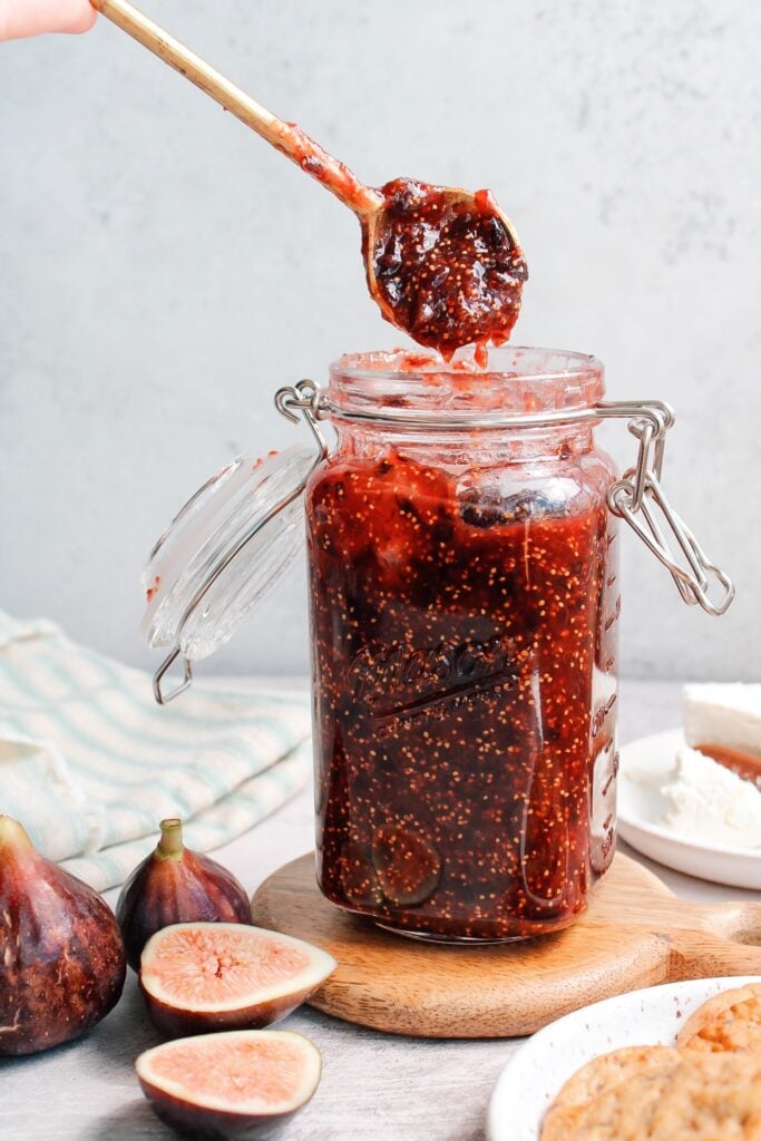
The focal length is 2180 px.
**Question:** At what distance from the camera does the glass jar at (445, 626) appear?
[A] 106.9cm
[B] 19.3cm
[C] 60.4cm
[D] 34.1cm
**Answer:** C

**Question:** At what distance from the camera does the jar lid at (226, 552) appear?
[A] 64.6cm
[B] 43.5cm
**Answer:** A

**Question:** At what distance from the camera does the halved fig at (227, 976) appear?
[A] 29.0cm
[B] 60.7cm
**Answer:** B

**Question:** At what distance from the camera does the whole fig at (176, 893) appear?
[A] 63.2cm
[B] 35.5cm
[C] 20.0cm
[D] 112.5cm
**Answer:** A

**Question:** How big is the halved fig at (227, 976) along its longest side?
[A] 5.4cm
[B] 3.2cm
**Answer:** A

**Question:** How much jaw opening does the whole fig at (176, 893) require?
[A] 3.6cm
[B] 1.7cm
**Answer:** A

